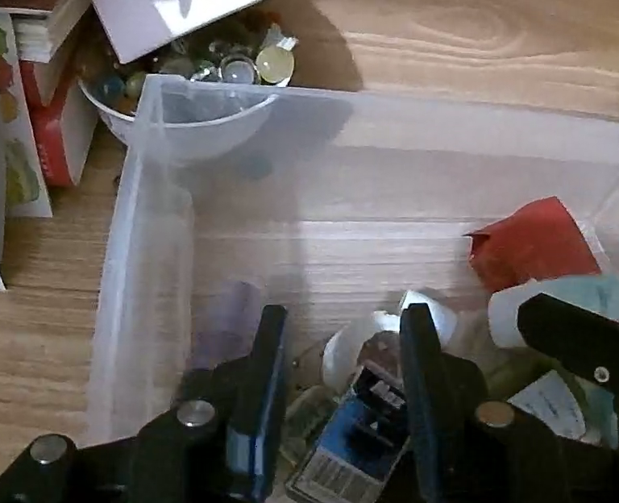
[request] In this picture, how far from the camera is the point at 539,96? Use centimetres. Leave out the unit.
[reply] 33.8
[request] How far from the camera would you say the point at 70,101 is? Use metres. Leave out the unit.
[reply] 0.199
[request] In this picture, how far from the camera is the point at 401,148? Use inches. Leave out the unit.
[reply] 8.4
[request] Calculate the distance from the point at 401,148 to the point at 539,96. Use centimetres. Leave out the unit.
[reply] 19.7
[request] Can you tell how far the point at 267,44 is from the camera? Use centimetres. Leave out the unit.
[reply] 22.8
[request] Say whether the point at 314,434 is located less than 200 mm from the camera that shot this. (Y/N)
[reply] Y
